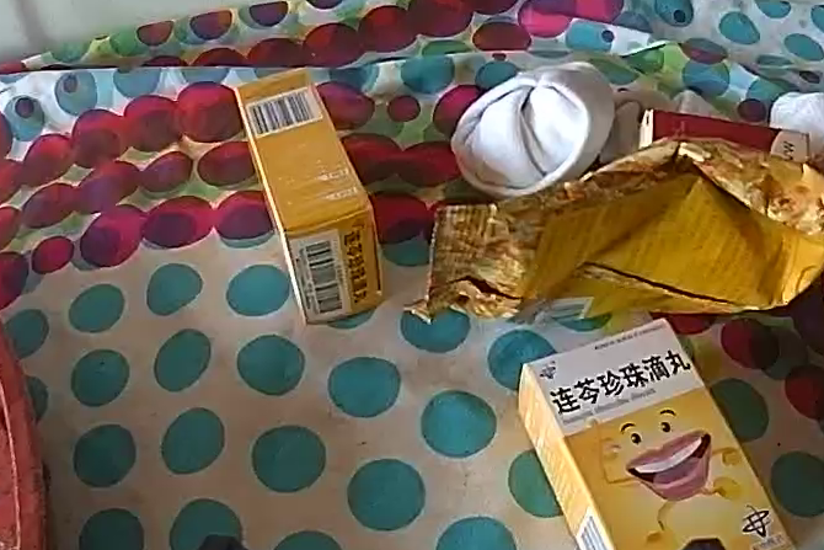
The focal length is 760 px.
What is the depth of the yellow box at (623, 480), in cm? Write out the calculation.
Physical size ≈ 5.5 cm
Edges: (562, 511), (729, 428)
Apparent size = sqrt((729 - 562)^2 + (511 - 428)^2) = 186 px
Distance from the camera = focal length * physical size / apparent size = 760 * 5.5 / 186 = 22.5 cm
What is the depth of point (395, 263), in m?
0.289
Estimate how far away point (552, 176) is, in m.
0.271
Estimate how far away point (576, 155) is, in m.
0.265
